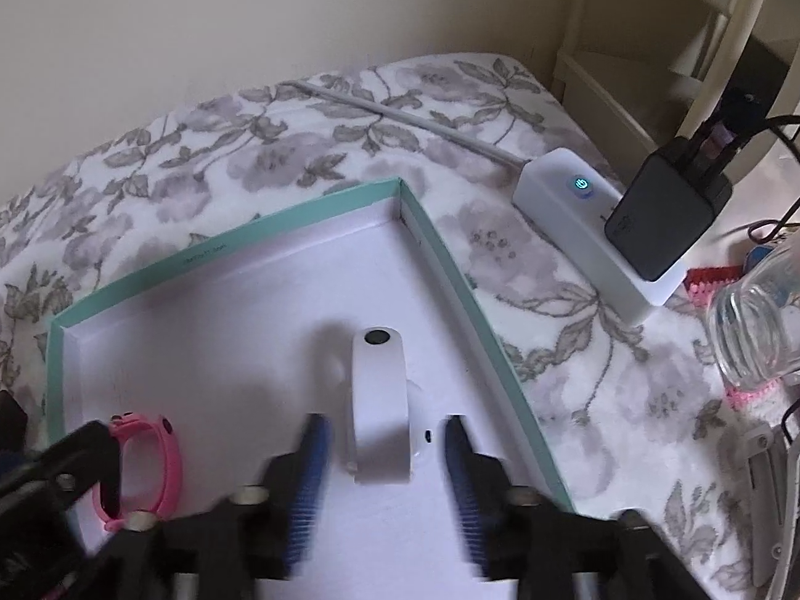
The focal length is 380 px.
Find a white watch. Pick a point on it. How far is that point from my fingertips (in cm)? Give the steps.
Where the fingertips would meet: pixel (384, 429), depth ≈ 12.9 cm
White watch: pixel (381, 409), depth ≈ 12.4 cm
Ahead = object depth − fingertip depth = 12.4 − 12.9 = -0.5 cm
Right of the fingertips ≈ -0.1 cm
Down from the fingertips ≈ -0.9 cm
Total distance = √(ahead² + right² + down²) = √((-0.5)² + (-0.1)² + (-0.9)²) = 1.0 cm
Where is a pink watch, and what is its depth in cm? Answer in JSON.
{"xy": [144, 464], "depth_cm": 15.8}
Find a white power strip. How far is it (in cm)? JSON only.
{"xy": [591, 217], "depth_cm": 18.2}
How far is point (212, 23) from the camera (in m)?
0.235
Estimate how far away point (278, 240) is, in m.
0.198
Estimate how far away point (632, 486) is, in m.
0.148
